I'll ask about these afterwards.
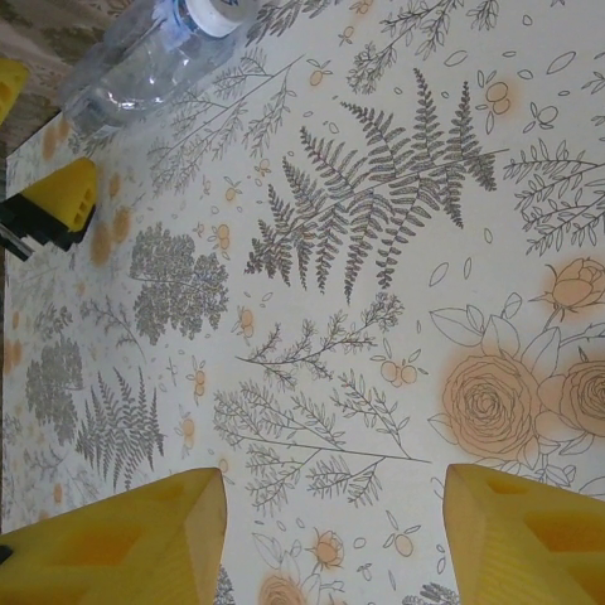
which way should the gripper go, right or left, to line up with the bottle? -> Left.
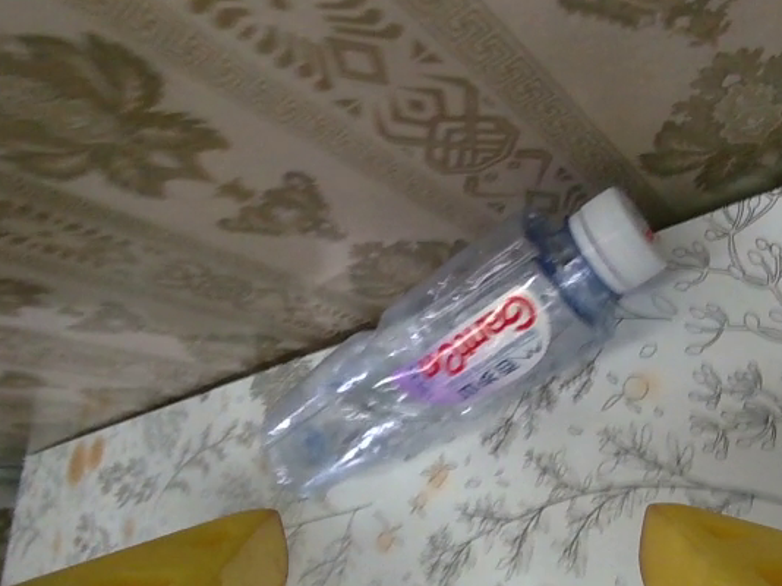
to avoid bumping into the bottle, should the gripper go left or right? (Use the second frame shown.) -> Left.
